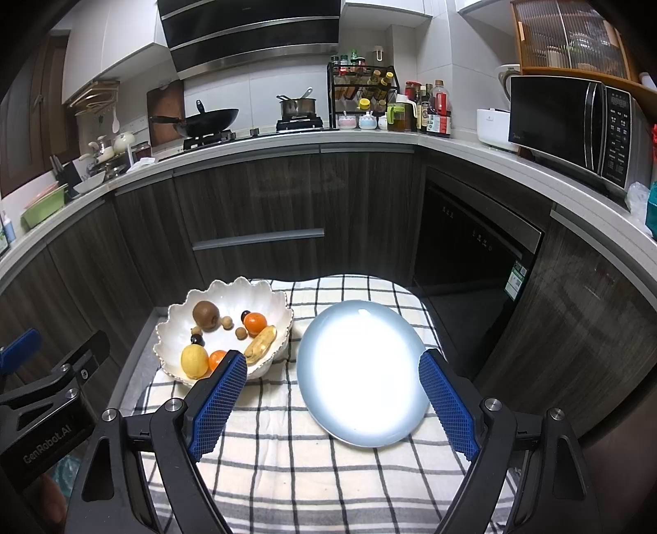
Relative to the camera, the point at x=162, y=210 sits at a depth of 34 inches.
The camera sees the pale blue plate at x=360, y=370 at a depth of 17 inches.
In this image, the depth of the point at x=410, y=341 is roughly 18 inches.
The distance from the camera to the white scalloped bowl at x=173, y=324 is 18 inches.
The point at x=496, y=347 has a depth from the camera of 22 inches.
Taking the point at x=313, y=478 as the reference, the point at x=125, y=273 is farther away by 26 inches.
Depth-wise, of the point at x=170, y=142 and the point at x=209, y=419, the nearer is the point at x=209, y=419.
